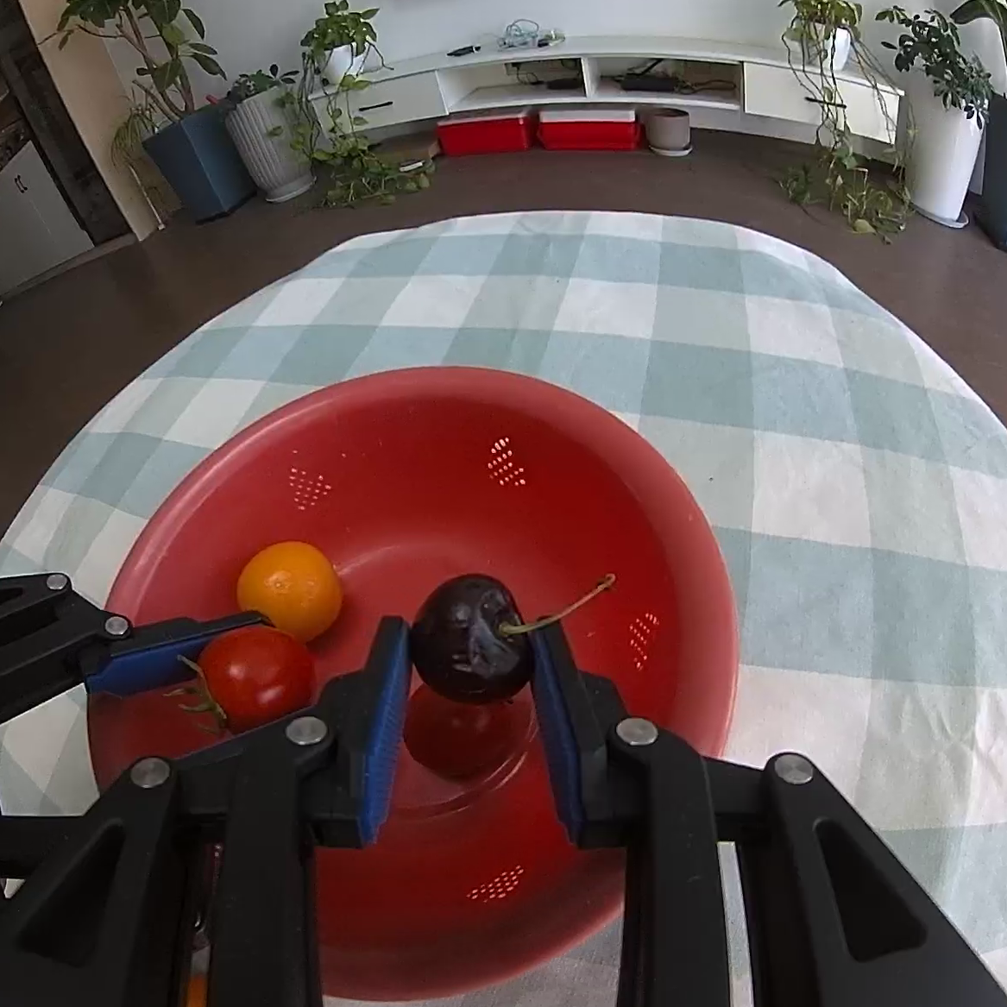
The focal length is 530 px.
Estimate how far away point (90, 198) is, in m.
2.107
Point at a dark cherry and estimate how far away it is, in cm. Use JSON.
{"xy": [463, 657], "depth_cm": 11.1}
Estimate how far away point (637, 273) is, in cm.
28.9
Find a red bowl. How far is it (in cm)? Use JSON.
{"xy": [420, 478], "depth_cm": 20.1}
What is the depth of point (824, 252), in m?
1.018
